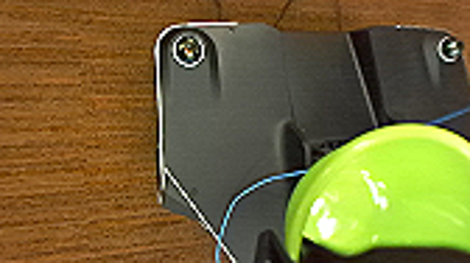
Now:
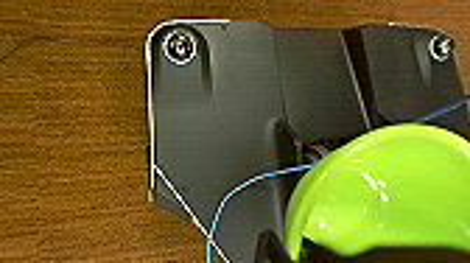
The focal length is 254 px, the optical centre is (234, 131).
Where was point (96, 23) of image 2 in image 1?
out of view
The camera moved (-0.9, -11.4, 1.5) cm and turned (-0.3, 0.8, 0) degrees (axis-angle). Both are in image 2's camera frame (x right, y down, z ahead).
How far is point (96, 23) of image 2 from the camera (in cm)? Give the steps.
In image 1: out of view, so can't triangulate
Depth by eye ≈ 59.2 cm
